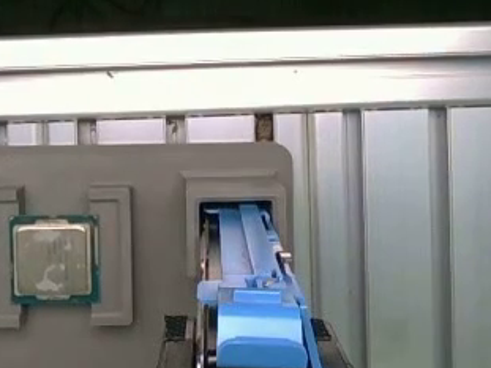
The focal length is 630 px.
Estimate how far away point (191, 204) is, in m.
0.24
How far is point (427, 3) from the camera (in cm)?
112.3
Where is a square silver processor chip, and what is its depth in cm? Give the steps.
Location: (52, 251)
Endpoints: (13, 260), (92, 260)
Span in pixels = 92 - 13 = 79 px
Real span ~ 3.3 cm
Depth = focal length * real span / span in pixels = 630 * 3.3 / 79 = 26.3 cm
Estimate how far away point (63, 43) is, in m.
0.28
